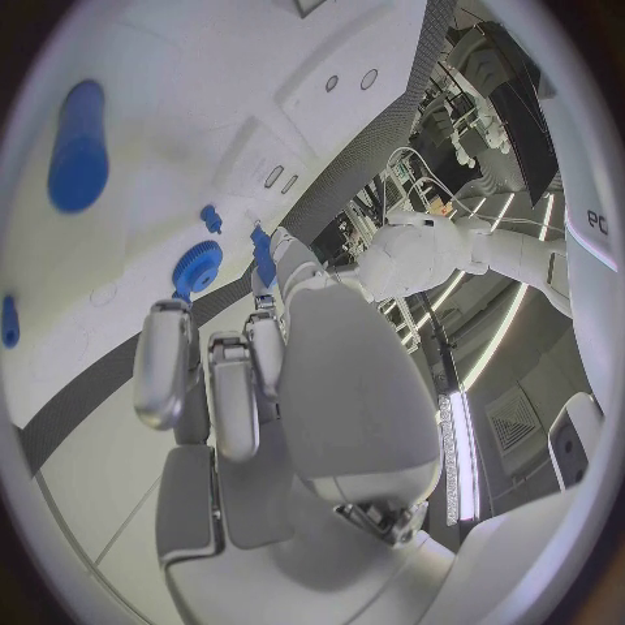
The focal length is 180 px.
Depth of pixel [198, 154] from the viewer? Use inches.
about 3.2 in
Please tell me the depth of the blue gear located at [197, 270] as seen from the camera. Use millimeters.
about 161 mm
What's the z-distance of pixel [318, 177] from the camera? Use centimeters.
about 25.8 cm
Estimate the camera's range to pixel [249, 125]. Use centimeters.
about 9.0 cm
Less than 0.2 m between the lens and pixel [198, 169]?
yes
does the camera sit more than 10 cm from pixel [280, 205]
yes
